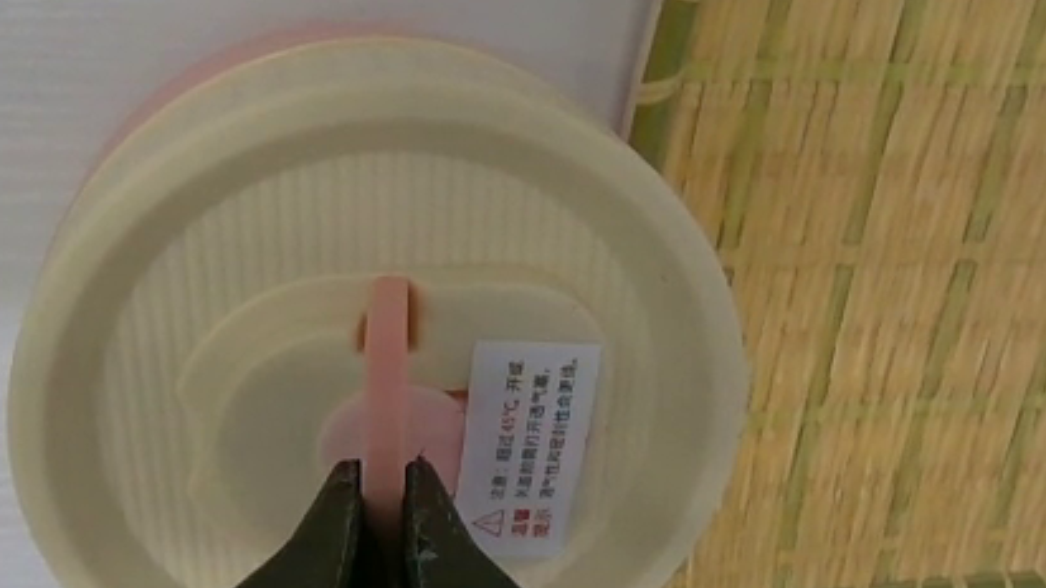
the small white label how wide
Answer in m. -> 0.020m
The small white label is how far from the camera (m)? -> 0.157m
